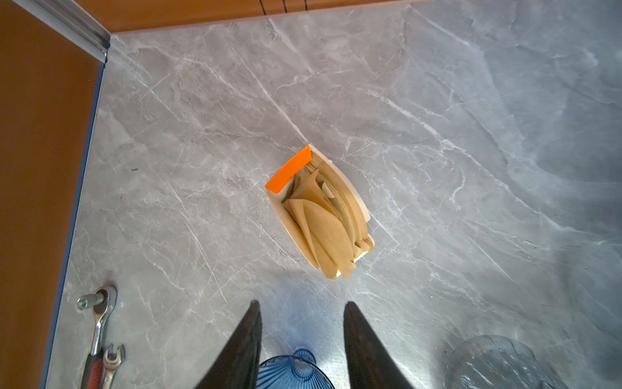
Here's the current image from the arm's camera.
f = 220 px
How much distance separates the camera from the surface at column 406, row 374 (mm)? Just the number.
250
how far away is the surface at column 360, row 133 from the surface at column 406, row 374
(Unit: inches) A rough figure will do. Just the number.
11
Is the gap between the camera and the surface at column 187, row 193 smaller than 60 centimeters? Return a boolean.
true
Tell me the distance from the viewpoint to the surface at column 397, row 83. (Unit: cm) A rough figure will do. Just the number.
30
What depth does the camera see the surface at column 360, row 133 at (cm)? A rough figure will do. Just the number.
30
